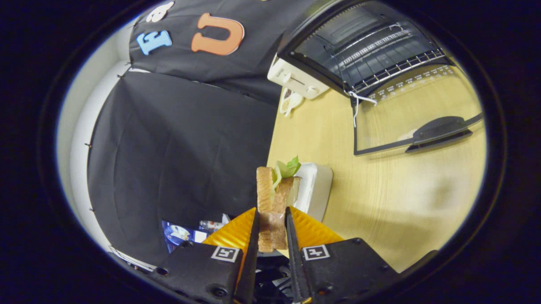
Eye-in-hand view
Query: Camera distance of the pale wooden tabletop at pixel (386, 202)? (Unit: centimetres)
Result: ~15.1 centimetres
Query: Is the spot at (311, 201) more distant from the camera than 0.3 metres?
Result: nope
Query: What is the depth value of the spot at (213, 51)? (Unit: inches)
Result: ~21.1 inches
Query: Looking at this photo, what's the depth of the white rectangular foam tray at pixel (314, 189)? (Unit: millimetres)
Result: ~220 millimetres
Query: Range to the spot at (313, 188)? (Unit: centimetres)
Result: ~21.9 centimetres
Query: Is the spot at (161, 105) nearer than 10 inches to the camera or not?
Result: nope
